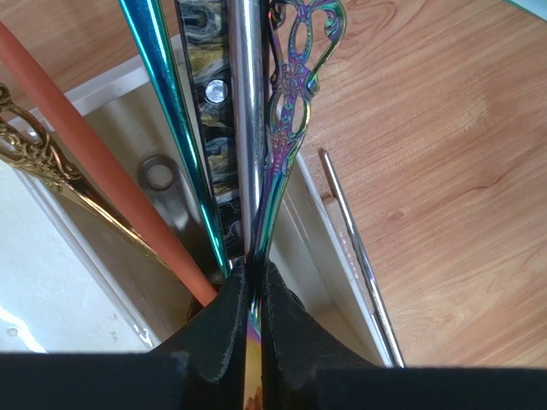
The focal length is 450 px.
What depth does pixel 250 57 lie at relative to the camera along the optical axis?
10.1cm

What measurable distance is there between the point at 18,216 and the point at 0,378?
0.613ft

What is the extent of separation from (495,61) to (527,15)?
0.026 metres

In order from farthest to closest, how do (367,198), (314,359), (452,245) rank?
(452,245) > (367,198) > (314,359)

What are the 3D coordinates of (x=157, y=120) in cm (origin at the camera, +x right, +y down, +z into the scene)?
(-5.1, -3.7, 19.6)

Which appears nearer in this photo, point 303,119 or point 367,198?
point 303,119

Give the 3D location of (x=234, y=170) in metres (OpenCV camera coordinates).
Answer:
(-0.011, -0.009, 0.123)

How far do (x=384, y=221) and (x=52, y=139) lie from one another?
18.1 cm

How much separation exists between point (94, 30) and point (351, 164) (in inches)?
5.24

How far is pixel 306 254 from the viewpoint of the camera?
0.235 m

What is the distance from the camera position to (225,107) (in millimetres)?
112

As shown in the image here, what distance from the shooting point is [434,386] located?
32 mm

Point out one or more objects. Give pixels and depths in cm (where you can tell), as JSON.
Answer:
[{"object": "orange handle", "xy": [68, 138], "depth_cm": 11.3}, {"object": "black marbled handle", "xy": [198, 55], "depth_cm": 10.3}, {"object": "blue-purple spoon", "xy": [297, 75]}, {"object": "teal handle", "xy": [151, 65]}]

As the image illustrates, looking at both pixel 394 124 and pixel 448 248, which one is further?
pixel 448 248

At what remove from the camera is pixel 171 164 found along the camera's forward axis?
204mm

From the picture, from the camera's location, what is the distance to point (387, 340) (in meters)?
0.282

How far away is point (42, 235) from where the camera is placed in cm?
19.9

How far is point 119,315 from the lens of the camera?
0.222 m
